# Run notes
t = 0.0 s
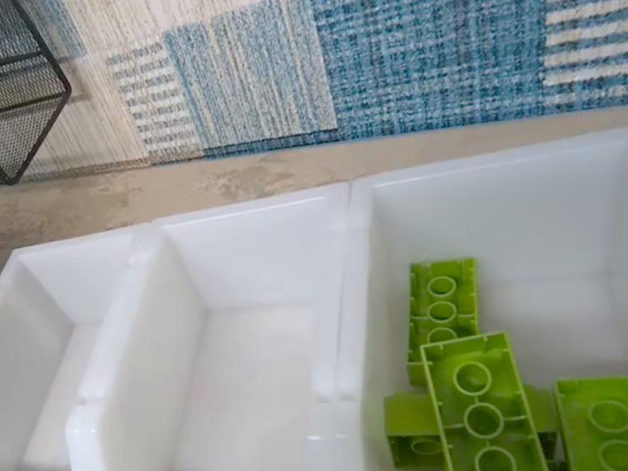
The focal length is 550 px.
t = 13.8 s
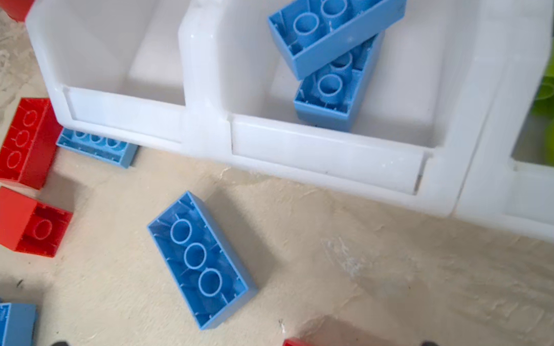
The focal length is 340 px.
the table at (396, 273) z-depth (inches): 7
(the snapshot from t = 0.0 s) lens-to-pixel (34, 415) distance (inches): 14
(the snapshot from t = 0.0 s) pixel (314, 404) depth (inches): 9
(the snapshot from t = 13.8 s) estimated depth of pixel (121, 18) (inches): 10
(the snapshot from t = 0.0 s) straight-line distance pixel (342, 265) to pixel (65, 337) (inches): 10
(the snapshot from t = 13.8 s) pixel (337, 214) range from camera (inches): 8
